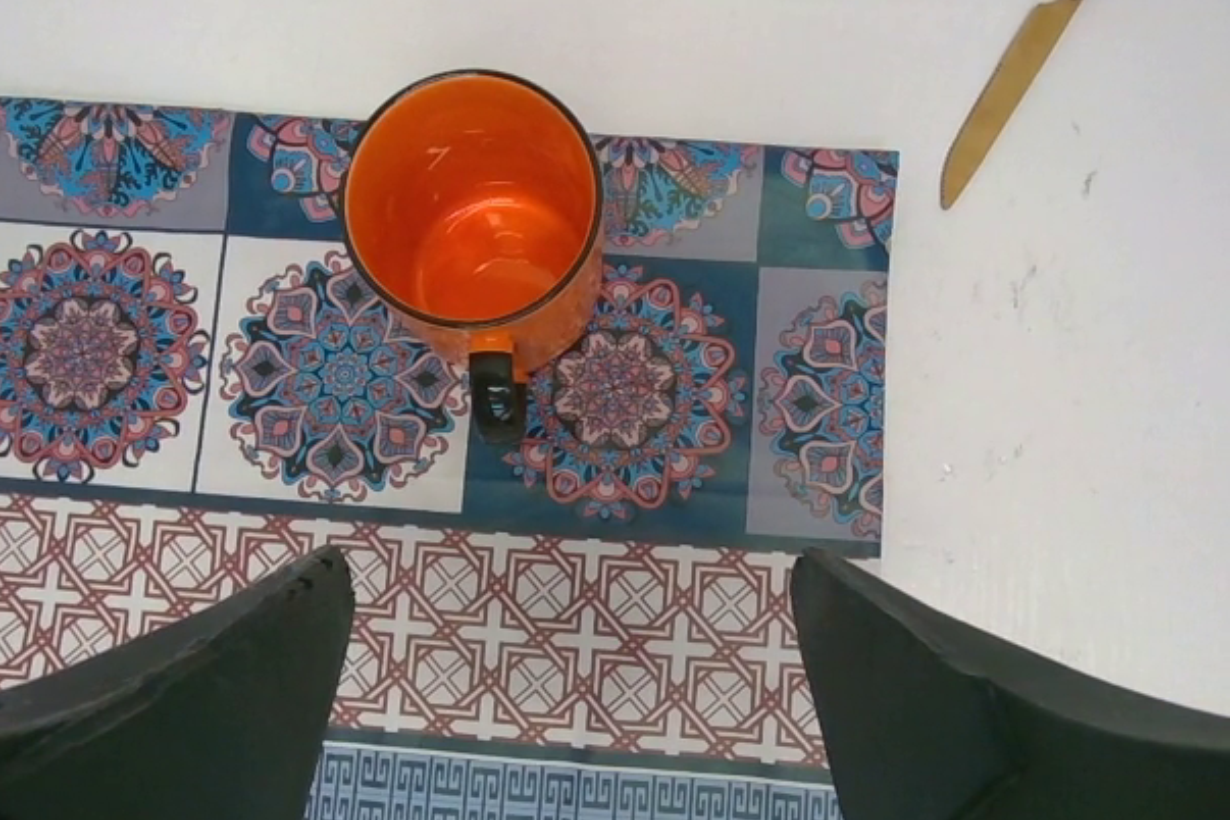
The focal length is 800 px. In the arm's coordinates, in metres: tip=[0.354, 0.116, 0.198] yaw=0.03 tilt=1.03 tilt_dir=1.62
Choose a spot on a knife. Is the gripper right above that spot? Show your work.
Knife: pixel (1041, 31)
Where the gripper would land: (594, 576)
Offset right in the picture ≈ 0.199 m
Offset up in the picture ≈ 0.239 m
Picture right, in the arm's axes = (cos(yaw), sin(yaw)) = (cos(0.03), sin(0.03)) = (1.000, 0.030)
Picture up, in the arm's axes = (-sin(yaw), cos(yaw)) = (-0.030, 1.000)
Move = offset right × picture right + offset up × picture up = 0.199 × (1.000, 0.030) + 0.239 × (-0.030, 1.000) = (0.192, 0.245) m
Goal = tip + move = (0.354, 0.116) + (0.192, 0.245) = (0.546, 0.361) m
Distance to move = √(0.192² + 0.245²) = 0.311 m
Lined up (within 0.02 m)? 0.311 ≥ 0.02, so no
